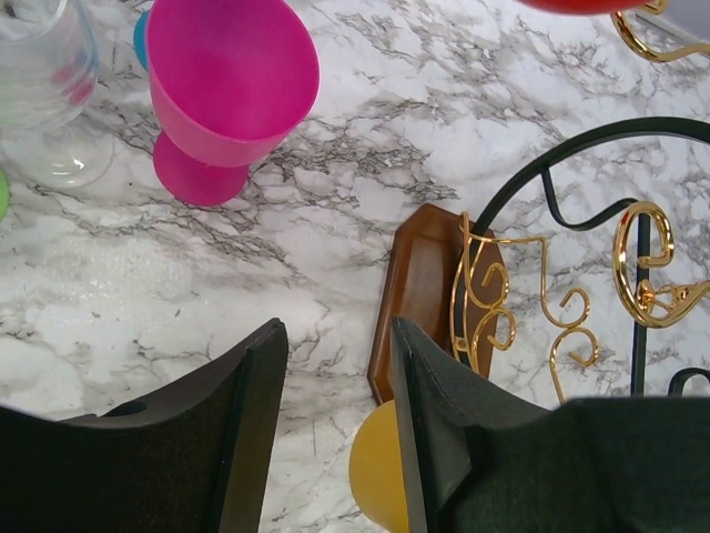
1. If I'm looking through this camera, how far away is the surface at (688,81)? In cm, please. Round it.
About 70 cm.
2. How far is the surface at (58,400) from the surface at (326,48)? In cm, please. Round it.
About 37 cm.
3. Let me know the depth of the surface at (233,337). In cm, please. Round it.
About 35 cm.
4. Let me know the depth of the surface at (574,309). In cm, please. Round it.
About 54 cm.
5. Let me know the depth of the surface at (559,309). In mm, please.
About 525 mm.
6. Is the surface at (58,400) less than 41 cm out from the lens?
Yes.
